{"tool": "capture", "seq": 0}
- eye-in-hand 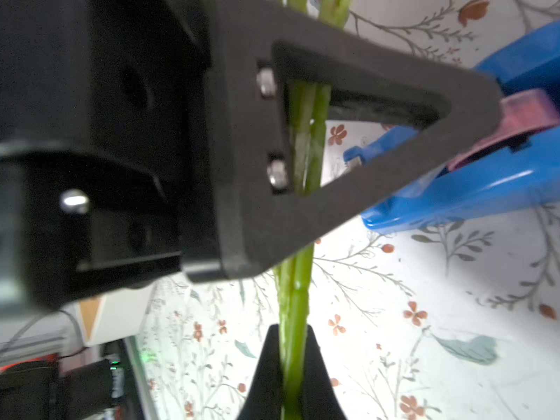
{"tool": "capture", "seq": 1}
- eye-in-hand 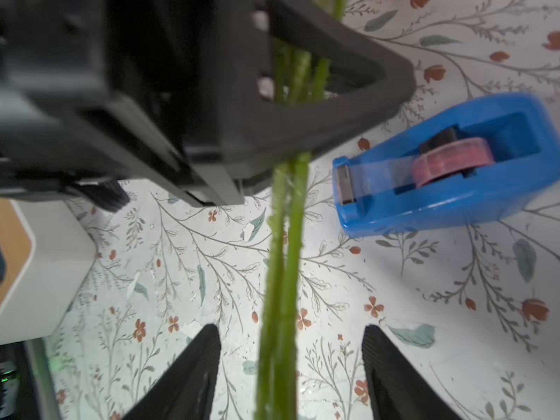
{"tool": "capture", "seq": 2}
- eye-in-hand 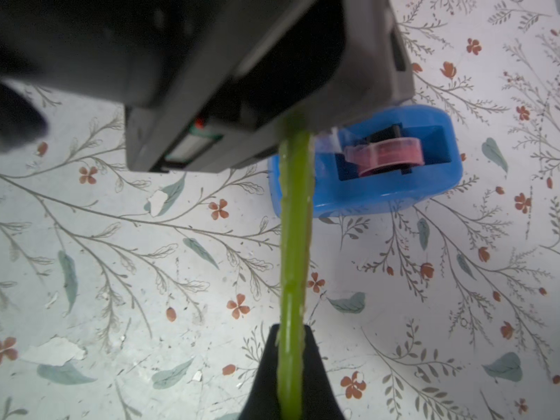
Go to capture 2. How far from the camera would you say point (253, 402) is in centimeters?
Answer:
6.1cm.
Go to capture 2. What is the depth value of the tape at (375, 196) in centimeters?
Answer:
13.1cm.
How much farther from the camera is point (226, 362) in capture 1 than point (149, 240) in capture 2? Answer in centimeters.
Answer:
4.3cm.
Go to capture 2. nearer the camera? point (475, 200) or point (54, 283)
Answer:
Point (54, 283).
